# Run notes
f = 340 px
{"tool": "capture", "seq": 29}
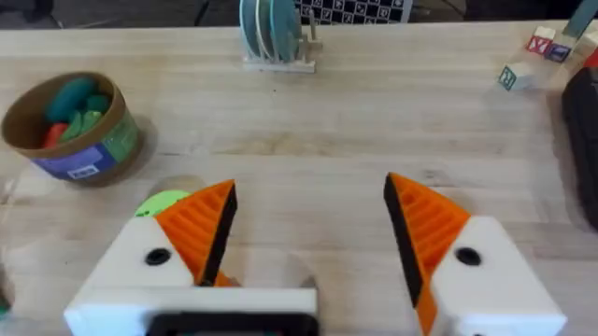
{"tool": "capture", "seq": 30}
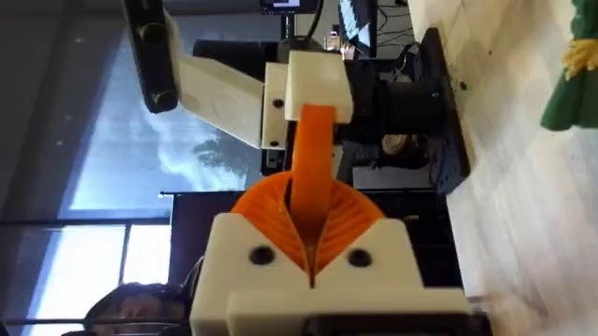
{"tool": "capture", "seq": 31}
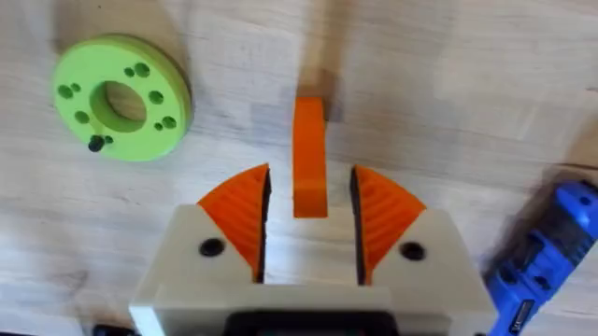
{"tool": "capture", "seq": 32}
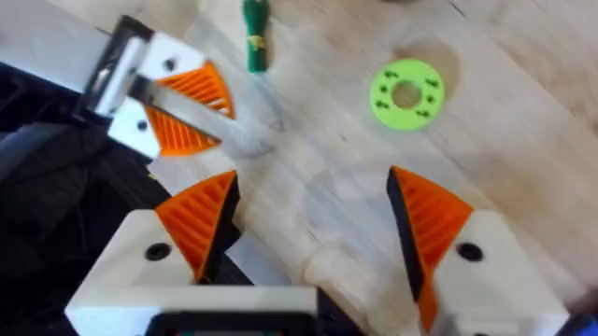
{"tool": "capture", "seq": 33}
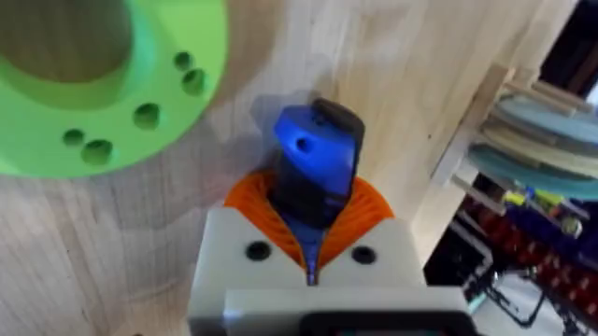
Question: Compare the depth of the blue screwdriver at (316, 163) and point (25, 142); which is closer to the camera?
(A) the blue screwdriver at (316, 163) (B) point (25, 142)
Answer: B

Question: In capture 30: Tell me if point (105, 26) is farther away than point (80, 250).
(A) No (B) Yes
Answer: B

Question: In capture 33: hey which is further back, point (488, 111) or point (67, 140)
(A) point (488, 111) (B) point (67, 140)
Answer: A

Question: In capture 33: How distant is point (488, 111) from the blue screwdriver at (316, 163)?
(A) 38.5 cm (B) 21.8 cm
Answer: B

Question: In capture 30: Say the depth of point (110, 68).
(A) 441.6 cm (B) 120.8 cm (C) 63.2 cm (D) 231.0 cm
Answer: D

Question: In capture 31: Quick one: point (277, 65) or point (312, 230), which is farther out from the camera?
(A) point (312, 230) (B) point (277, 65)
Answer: A

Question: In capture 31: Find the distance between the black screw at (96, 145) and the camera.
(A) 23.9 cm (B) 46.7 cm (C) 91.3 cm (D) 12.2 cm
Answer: A

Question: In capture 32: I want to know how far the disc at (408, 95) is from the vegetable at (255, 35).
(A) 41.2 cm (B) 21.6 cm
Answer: B

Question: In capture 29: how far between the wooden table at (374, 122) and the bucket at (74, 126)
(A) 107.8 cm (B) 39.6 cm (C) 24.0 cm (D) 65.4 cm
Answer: B

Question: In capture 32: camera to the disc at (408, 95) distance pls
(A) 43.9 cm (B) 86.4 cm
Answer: A

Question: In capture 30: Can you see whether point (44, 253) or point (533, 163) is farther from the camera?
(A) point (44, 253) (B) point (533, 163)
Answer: A

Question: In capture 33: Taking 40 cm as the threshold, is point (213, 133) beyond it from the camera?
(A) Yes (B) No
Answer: B

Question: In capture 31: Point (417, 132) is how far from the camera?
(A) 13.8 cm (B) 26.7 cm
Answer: B

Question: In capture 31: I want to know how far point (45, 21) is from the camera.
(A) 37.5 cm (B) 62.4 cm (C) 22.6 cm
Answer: C

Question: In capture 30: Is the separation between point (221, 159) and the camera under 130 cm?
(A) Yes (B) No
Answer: B

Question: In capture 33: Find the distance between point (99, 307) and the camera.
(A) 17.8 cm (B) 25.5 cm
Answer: A

